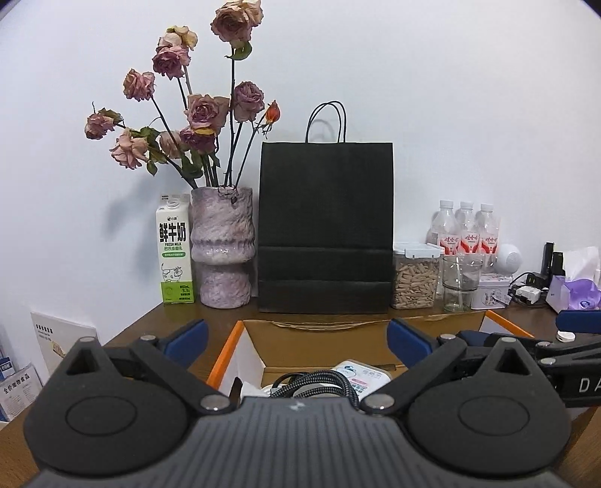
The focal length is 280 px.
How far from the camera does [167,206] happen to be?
21.30 inches

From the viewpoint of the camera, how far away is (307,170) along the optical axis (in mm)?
505

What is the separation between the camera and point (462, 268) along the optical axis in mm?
527

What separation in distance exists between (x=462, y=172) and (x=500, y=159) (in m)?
0.14

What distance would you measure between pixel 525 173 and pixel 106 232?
1.19 m

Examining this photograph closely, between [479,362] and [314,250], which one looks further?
[314,250]

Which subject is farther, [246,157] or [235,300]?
[246,157]

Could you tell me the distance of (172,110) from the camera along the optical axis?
1.943 feet

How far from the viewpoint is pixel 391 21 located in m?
0.52

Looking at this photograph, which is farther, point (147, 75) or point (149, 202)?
point (149, 202)

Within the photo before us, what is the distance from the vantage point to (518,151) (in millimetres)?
561

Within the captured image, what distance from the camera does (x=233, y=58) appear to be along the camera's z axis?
342 mm

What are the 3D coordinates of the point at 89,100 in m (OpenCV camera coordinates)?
(-0.645, -0.466, 0.591)

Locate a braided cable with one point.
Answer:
[319,379]

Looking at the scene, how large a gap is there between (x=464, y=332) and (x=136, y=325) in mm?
511

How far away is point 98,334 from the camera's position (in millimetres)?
706

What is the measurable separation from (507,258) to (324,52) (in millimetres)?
670

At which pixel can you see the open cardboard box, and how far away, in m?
(323, 338), 0.320 m

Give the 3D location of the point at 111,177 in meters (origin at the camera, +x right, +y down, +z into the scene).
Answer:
(-0.514, -0.204, 0.628)

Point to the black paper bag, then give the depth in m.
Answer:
[325, 229], 0.514 m
